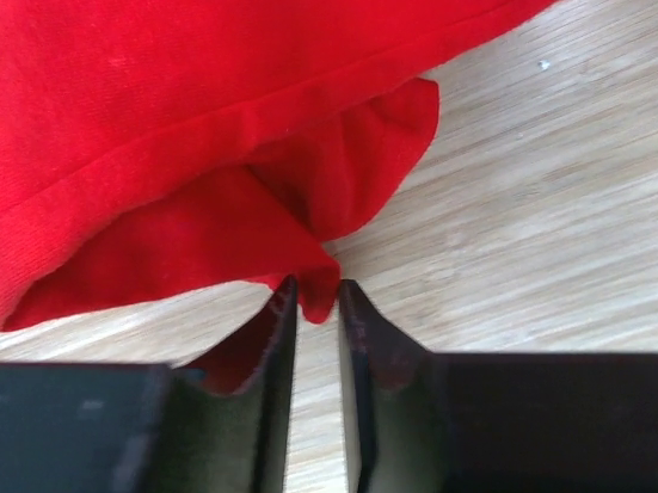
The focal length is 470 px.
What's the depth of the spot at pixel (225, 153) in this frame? 0.094 m
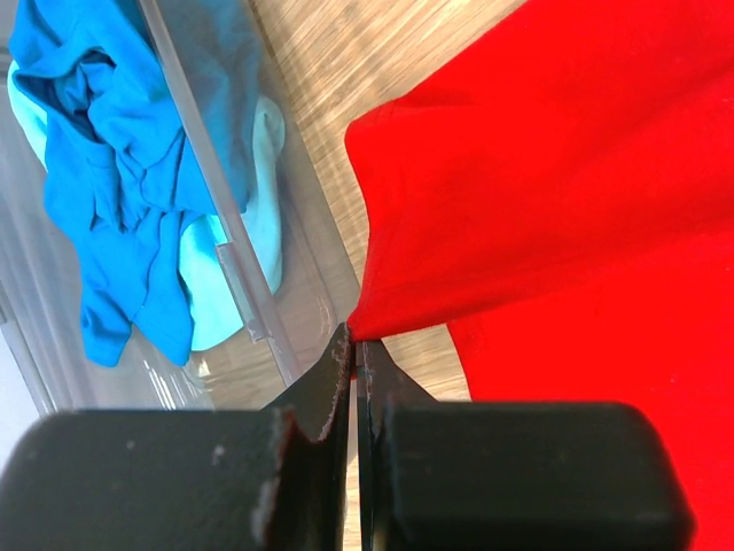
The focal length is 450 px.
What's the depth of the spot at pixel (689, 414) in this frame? 0.169 m
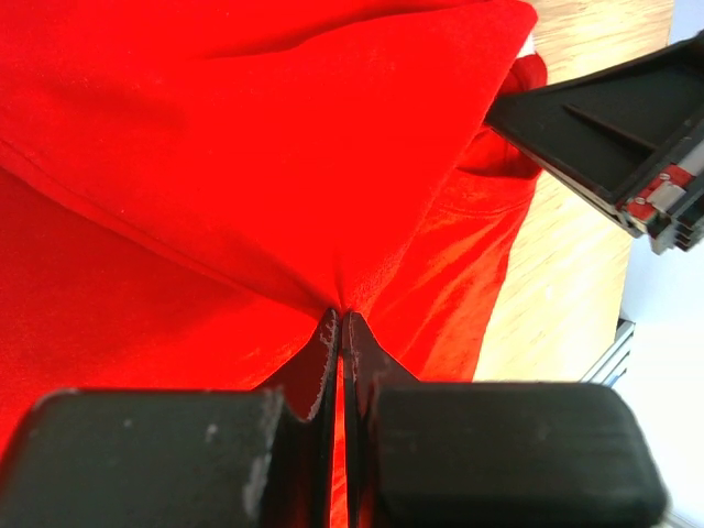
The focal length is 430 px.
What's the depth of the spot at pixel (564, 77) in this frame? 0.264 m
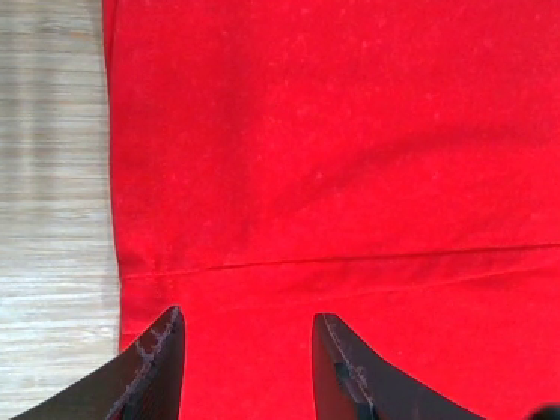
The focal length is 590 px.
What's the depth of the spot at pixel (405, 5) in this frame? 0.227 m
